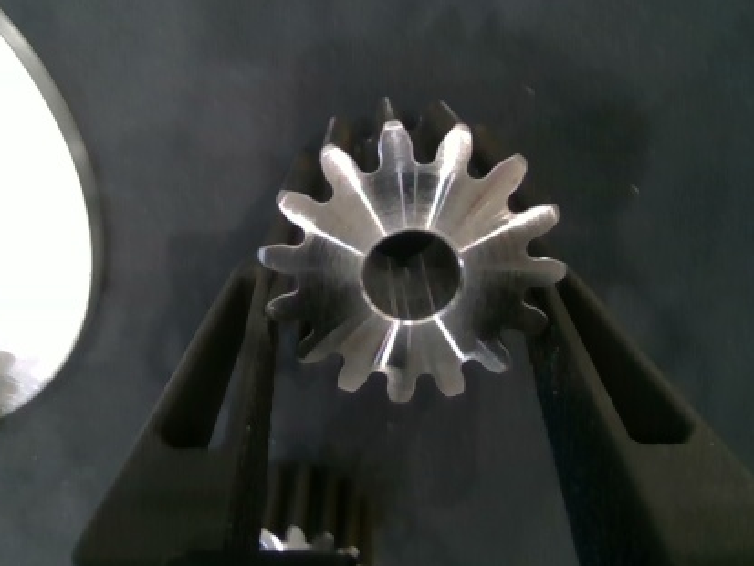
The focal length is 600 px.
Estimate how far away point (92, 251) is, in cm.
14.4
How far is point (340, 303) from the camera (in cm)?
10.0
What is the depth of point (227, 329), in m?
0.094
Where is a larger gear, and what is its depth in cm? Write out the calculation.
Position in the image: (413, 267)
Edge pixels: (321, 359), (506, 159)
Size in the image = sqrt((506 - 321)^2 + (359 - 159)^2) = 272 px
True size ≈ 4.5 cm
Depth = focal length * true size / size in the image = 600 * 4.5 / 272 = 9.9 cm
